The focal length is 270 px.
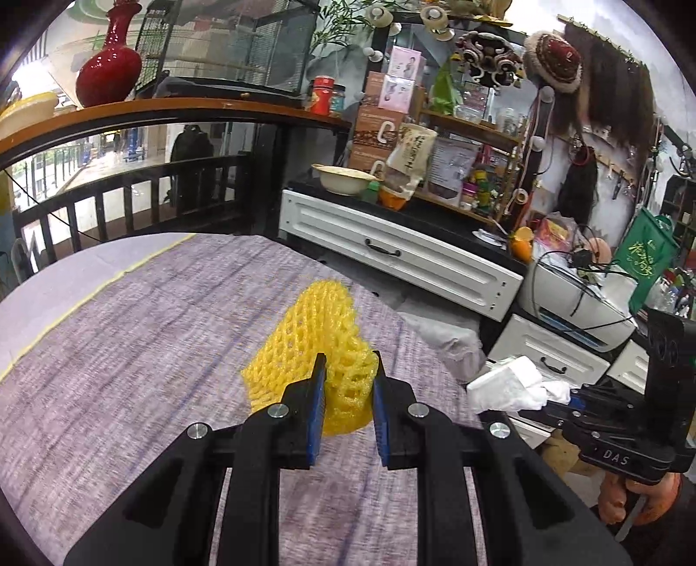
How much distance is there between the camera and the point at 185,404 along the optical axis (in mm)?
185

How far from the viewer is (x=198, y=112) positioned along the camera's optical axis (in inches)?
18.38

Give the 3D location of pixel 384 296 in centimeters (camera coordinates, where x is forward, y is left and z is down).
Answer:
(91.5, -12.4, 1.5)

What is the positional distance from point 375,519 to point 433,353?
205mm

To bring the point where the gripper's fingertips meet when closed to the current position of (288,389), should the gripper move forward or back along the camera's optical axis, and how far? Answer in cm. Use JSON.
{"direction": "back", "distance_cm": 3.9}

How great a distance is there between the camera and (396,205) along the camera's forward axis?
727 millimetres

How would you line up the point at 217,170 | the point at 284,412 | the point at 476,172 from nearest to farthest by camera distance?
the point at 284,412, the point at 476,172, the point at 217,170

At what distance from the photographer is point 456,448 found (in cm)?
6.1

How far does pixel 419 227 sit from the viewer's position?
0.691 metres

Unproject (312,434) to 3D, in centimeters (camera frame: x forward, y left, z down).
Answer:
(7.1, 1.1, 4.2)

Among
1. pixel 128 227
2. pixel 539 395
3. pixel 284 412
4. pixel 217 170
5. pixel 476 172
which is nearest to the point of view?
pixel 284 412

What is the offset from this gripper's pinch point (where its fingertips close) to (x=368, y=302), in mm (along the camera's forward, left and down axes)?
(241, -28, -21)

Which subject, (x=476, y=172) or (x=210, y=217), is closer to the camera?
(x=476, y=172)

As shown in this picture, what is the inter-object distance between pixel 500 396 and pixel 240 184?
60.37 inches

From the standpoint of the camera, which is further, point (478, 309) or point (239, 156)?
point (239, 156)

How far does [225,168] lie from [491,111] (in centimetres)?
128.0

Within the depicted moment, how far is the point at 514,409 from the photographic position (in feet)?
0.485

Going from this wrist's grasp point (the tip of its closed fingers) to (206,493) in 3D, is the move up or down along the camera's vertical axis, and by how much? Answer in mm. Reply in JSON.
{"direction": "down", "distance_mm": 20}

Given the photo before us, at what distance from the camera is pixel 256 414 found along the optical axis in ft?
0.247

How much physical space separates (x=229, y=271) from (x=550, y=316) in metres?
0.767

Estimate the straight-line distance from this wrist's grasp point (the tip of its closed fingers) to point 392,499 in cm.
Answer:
12.8

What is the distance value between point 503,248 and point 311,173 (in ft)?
3.254

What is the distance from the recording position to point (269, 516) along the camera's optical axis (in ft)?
0.137

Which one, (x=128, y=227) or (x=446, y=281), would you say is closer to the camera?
(x=446, y=281)

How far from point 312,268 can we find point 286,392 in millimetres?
338

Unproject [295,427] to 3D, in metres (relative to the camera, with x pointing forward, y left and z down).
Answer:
(0.073, 0.016, 0.041)

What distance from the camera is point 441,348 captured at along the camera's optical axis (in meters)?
0.741
